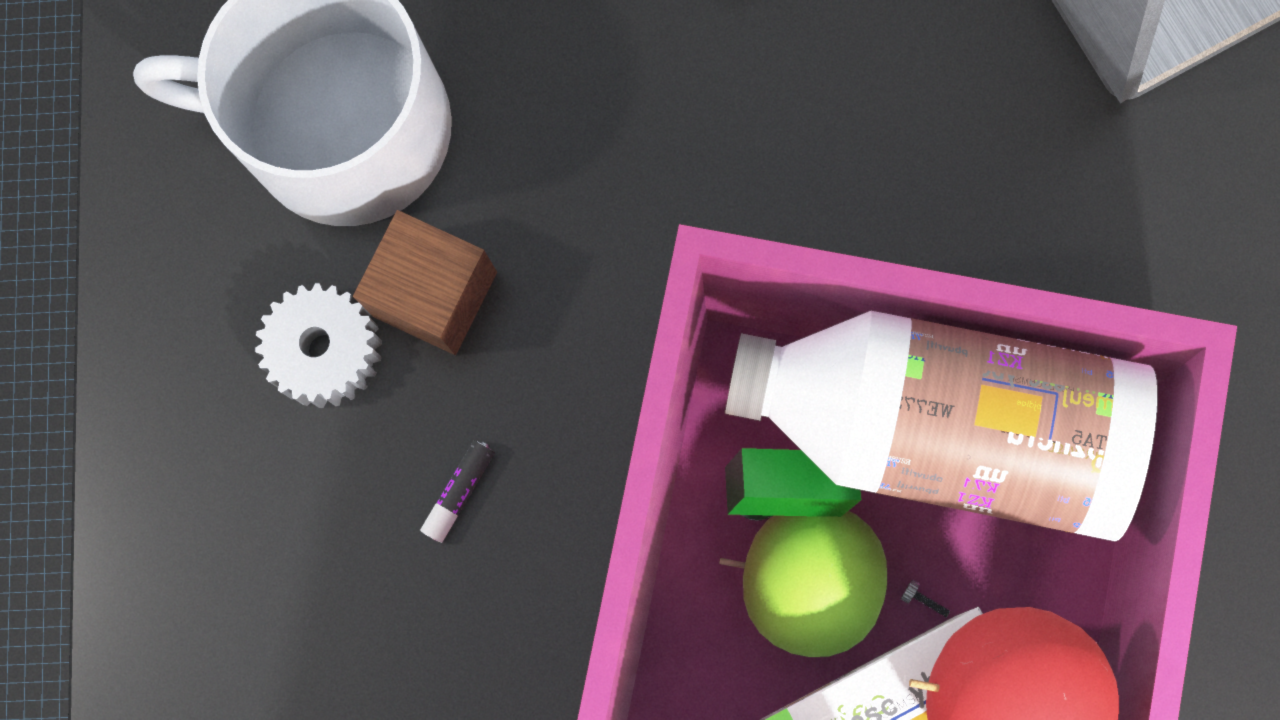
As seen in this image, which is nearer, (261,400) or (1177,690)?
(1177,690)

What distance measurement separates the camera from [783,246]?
2.163 feet

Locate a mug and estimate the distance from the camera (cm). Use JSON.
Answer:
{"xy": [317, 102], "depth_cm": 80.3}

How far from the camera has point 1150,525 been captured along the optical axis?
2.238 ft

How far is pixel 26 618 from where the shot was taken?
1674mm

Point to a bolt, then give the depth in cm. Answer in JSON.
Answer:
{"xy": [922, 598], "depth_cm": 74.3}

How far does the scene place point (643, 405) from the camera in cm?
65.2

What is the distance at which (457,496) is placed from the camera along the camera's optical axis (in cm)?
76.1

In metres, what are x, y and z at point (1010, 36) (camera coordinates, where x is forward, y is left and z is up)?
(0.793, -0.160, 0.140)

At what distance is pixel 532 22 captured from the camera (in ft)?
2.65

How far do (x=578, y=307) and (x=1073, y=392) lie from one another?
23.2 centimetres

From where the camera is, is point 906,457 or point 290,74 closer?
point 906,457

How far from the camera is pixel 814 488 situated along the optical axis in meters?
0.69

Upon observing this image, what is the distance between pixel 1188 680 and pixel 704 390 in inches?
8.99

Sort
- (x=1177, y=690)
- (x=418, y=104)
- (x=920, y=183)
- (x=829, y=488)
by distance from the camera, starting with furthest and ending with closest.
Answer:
(x=920, y=183) → (x=418, y=104) → (x=829, y=488) → (x=1177, y=690)

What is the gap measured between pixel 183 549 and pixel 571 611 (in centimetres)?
16.7

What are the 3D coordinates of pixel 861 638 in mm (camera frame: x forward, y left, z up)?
(712, -86, -108)

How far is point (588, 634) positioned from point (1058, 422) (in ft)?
0.74

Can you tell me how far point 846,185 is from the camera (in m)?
0.79
